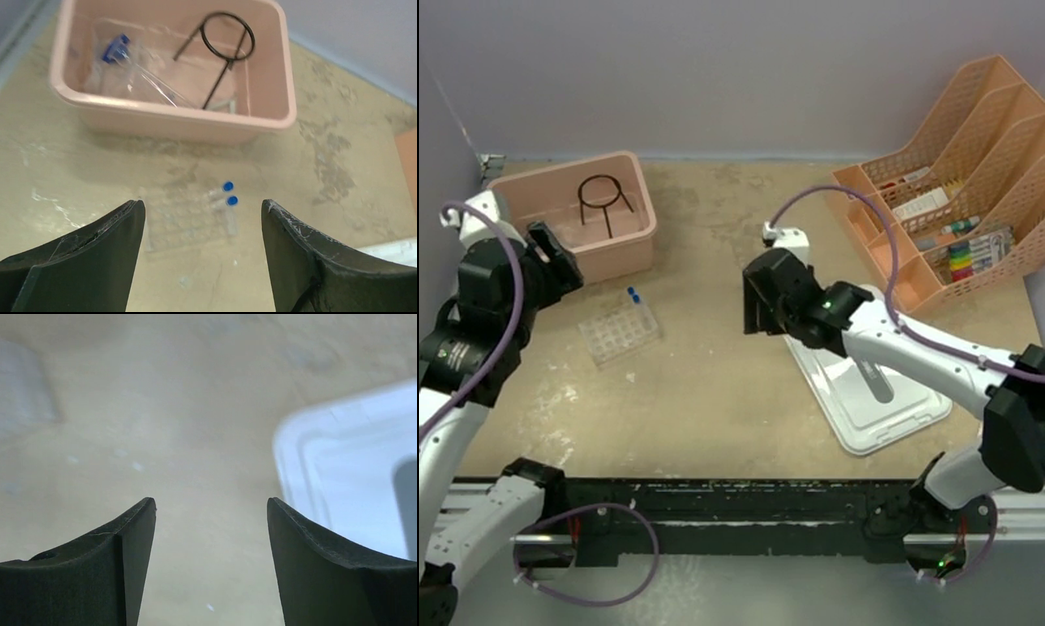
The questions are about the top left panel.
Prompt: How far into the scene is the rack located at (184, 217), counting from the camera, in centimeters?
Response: 42.7

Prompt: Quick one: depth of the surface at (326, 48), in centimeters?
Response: 62.2

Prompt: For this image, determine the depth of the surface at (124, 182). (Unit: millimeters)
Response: 415

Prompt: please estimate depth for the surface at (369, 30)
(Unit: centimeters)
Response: 55.5

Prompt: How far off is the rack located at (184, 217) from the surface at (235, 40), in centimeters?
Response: 29.3

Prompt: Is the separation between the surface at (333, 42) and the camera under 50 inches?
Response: Yes.

